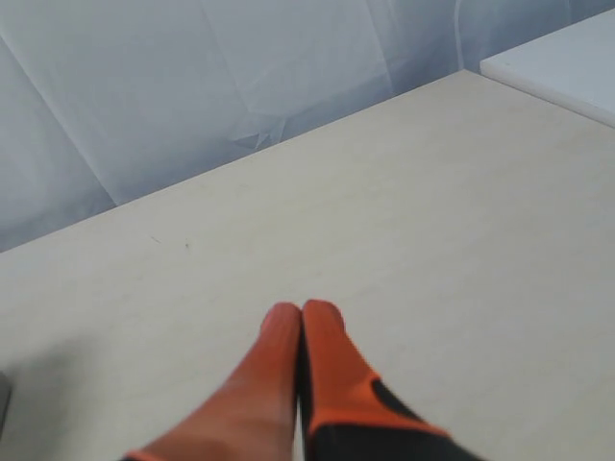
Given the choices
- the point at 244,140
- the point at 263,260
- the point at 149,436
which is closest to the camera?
the point at 149,436

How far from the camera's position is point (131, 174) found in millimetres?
640

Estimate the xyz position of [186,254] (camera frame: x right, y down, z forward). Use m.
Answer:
(-0.125, 0.047, 0.499)

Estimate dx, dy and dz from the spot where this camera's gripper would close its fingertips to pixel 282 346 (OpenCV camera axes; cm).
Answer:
(-0.4, -0.6, -2.8)

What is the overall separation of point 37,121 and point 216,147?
215mm

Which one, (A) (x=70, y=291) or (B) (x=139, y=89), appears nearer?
(A) (x=70, y=291)

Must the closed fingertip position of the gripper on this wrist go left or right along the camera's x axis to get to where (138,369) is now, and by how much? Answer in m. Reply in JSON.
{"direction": "left", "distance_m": 0.133}

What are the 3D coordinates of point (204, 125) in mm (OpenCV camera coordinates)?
(-134, -113, 626)

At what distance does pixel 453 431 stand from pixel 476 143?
0.315 m

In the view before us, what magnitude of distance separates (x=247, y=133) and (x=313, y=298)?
1.073 ft

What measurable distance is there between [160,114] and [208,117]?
5.9 centimetres

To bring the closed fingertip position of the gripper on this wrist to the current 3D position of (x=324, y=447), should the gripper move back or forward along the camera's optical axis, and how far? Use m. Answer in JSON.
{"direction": "back", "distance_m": 0.058}

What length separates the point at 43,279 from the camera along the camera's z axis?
1.817 ft

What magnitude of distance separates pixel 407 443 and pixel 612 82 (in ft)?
1.766

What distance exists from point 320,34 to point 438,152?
0.223 metres

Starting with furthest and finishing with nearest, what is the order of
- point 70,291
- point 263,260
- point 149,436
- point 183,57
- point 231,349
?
point 183,57
point 70,291
point 263,260
point 231,349
point 149,436

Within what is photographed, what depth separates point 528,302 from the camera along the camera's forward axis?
0.318 metres

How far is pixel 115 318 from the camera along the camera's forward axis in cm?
44.9

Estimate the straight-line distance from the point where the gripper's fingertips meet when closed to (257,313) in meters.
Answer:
0.279

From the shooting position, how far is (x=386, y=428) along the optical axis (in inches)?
2.62

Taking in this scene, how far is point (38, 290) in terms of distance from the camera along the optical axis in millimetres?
536

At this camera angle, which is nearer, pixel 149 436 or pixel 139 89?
pixel 149 436

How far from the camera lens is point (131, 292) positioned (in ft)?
1.562

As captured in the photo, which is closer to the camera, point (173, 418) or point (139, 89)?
point (173, 418)

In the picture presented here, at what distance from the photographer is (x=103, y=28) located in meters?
0.543

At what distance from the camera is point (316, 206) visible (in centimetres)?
49.5

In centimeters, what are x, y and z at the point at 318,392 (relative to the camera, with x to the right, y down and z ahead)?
(0.2, 3.0, 7.7)
